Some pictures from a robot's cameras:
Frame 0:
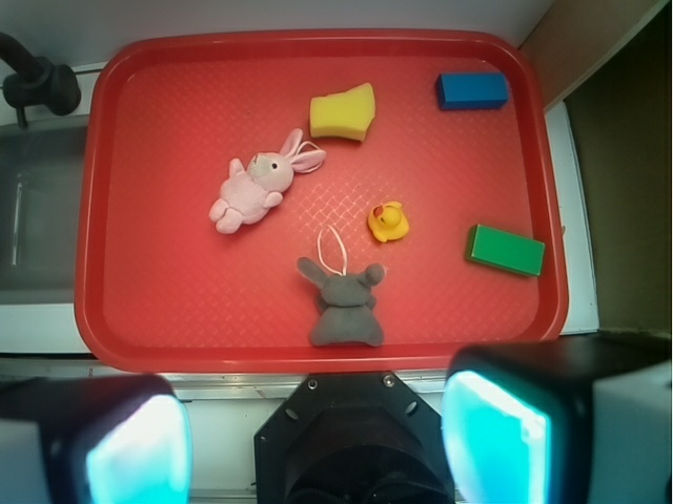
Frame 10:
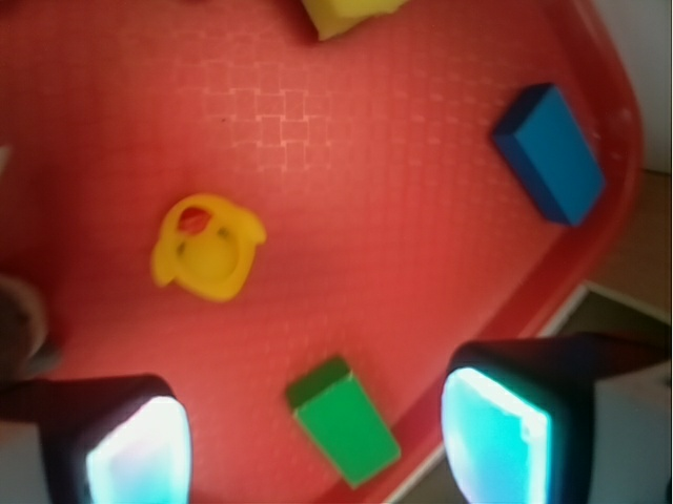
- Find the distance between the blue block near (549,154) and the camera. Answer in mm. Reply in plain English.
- Roughly 139 mm from the viewpoint.
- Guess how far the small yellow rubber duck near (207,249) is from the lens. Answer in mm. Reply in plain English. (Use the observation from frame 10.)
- About 102 mm.
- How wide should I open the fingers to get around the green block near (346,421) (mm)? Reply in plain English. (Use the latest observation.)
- Close to 30 mm.
